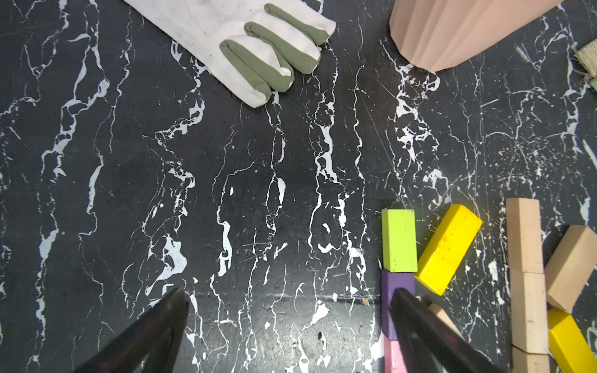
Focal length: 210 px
How far do the fingertips need to slide left or right to match up with the purple block at (395, 280)?
Right by 10.5 centimeters.
Under 10 centimeters from my fingertips to the lime green block at (399, 235)?
No.
How far in front of the end effector tip, along its axis, is the purple block at (395, 280)?
About 8.6 centimeters.
